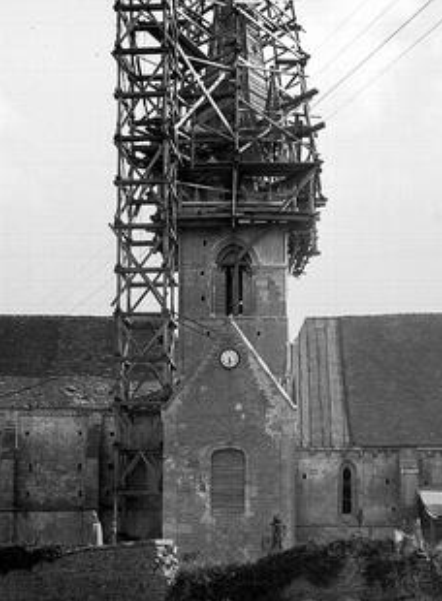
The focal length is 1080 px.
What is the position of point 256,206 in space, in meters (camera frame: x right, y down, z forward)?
(1.24, -3.23, 37.47)

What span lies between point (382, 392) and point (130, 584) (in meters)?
14.1

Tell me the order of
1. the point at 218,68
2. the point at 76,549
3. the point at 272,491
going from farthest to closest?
the point at 218,68 > the point at 272,491 > the point at 76,549

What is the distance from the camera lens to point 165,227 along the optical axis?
3742 cm

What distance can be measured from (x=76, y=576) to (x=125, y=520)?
9751 mm

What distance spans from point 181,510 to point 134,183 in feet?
38.5

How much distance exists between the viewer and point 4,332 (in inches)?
1698

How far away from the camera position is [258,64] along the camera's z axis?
134 ft

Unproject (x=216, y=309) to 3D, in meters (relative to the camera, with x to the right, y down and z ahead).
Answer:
(-0.16, 0.31, 37.88)

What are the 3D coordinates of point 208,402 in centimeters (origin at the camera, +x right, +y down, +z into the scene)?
(-39, 319, 3391)

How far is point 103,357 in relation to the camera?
42.1 meters

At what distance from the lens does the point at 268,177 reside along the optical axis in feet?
128

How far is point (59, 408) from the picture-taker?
3989cm

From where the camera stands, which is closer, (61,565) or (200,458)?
(61,565)

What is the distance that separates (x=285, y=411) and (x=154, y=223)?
8566 mm

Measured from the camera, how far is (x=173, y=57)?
128 ft

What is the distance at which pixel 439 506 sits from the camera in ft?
111

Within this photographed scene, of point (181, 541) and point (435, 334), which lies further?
point (435, 334)

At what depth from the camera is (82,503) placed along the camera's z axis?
39.1 meters

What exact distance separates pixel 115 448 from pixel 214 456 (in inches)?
222

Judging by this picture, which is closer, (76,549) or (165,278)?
(76,549)

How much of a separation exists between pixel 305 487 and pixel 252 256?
326 inches

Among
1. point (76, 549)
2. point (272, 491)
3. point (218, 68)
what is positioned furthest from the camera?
point (218, 68)
